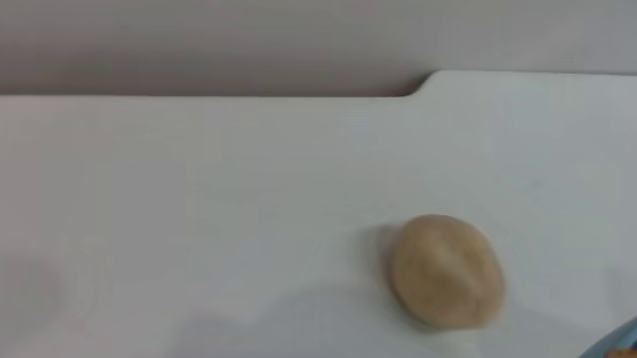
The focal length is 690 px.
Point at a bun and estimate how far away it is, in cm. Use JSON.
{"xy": [444, 270], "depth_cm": 35.5}
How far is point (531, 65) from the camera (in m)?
0.556
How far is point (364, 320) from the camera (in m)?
0.354
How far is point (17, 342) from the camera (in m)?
0.262
